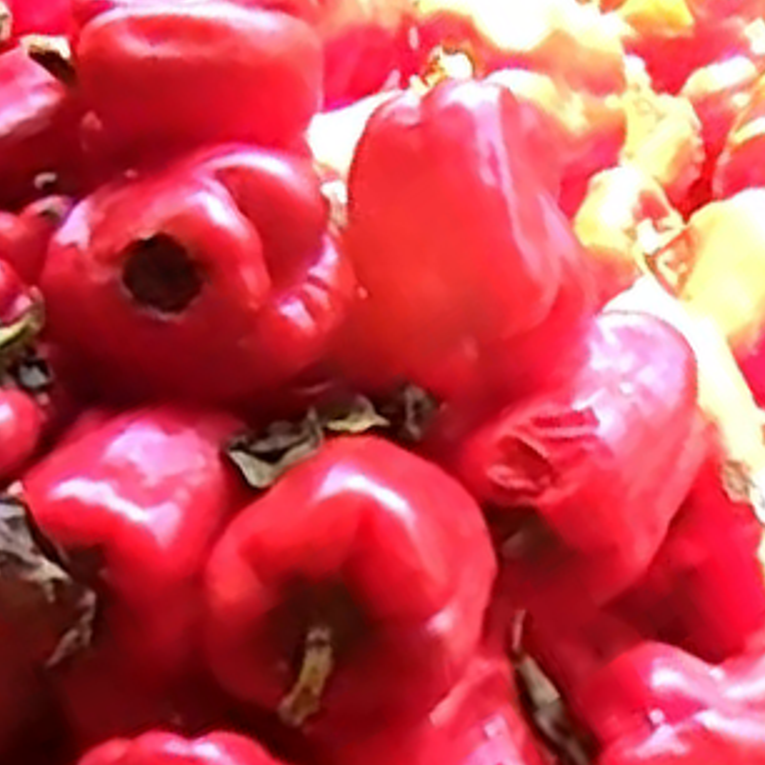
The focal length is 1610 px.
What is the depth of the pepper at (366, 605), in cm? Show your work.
Opposite edges: (349, 436), (349, 737)
Actual span ≈ 10.4 cm
Span in pixels = 737 - 436 = 301 px
Distance = focal length × actual span / span in pixels = 1610 × 10.4 / 301 = 55.6 cm
